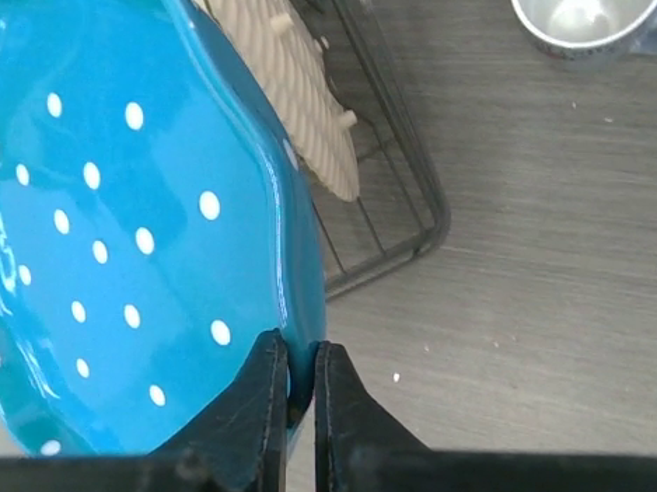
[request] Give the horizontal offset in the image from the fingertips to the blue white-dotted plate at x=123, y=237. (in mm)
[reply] 58 mm left
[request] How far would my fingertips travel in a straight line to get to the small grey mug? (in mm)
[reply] Approximately 308 mm
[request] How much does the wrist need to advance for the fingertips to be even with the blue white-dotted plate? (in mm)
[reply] Approximately 51 mm
